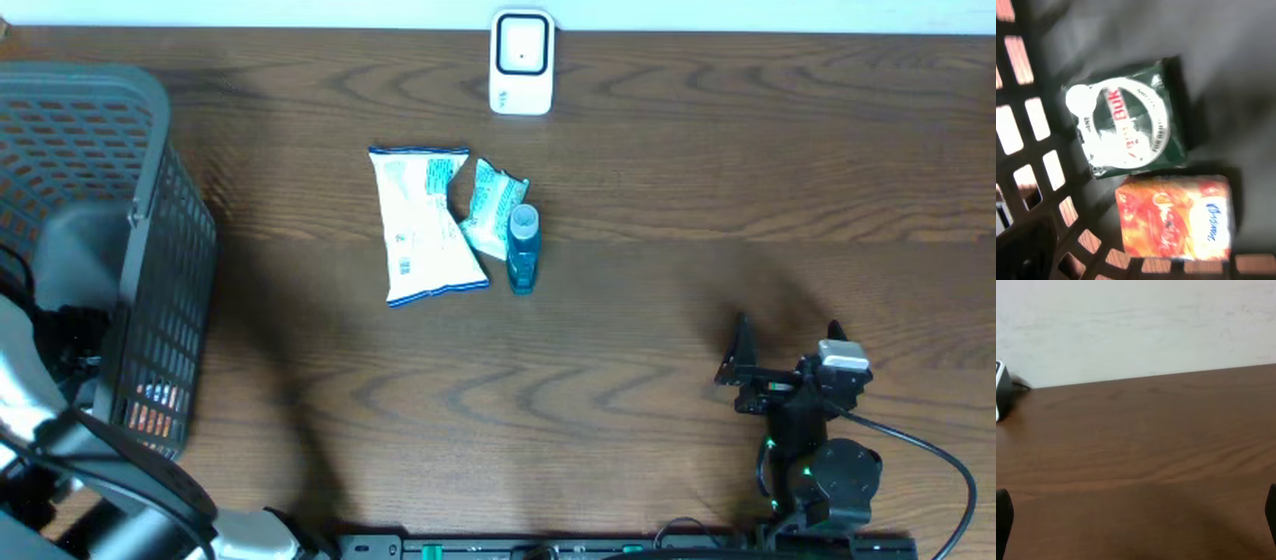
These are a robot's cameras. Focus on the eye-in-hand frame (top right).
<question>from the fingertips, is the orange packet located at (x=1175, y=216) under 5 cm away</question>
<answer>No</answer>
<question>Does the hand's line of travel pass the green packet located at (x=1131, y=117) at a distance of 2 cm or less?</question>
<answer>No</answer>
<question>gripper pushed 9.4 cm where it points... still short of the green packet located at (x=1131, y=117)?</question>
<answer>No</answer>
